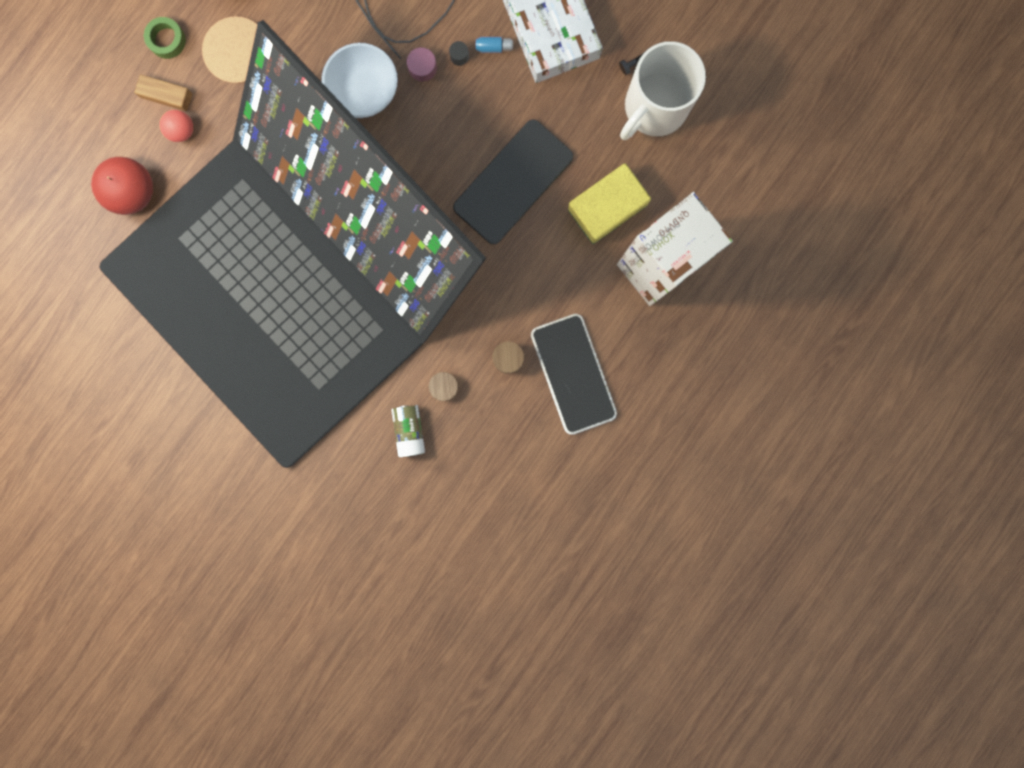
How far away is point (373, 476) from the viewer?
1240mm

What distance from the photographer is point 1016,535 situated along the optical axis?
48.70 inches

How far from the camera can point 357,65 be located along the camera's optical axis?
124.8 cm

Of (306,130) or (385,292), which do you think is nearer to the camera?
(306,130)

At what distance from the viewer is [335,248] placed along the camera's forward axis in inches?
48.55

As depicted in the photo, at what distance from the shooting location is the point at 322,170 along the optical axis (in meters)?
1.14

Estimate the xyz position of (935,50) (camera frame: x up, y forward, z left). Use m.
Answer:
(0.430, 1.254, -0.546)

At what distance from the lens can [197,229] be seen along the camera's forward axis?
1.24m

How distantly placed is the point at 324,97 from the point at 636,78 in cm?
36.5

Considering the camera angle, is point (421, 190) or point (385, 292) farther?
point (385, 292)

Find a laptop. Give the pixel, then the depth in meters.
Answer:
(294, 260), 1.234 meters

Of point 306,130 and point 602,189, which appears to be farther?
point 602,189

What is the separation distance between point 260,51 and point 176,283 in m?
0.32

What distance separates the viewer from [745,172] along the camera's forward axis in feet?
4.10

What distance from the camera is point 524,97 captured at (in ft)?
4.11

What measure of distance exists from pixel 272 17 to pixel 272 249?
0.996 feet

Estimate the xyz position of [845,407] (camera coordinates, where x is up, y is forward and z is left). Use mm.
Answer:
(-30, 1242, -426)

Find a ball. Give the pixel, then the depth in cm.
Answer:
(176,125), 121.3 cm

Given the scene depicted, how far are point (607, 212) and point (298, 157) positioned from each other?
381mm
